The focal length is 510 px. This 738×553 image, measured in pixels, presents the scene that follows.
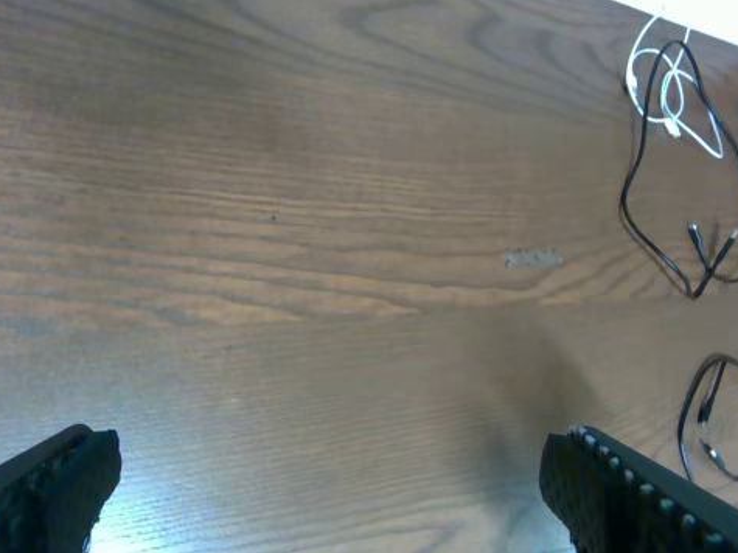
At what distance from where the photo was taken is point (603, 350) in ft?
1.771

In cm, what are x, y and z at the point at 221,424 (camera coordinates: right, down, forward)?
(-10.0, 10.0, 33.4)

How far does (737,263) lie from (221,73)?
690mm

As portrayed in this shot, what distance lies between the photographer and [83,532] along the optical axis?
0.280ft

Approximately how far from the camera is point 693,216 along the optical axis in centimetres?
65.1

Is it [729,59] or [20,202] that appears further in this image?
[729,59]

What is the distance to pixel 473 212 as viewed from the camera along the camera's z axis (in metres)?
0.466

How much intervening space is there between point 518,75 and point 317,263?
0.978ft

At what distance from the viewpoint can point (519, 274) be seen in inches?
19.22

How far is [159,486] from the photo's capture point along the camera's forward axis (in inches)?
12.26

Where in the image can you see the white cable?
[665, 89]

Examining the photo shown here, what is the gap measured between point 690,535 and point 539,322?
448mm

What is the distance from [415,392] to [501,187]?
211 millimetres

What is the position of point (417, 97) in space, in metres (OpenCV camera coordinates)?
(0.041, -0.157, 0.445)

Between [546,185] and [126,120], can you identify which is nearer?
[126,120]

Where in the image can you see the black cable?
(687, 216)

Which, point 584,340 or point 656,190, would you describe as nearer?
point 584,340

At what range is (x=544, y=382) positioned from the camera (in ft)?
1.614

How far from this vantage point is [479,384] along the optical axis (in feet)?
1.483
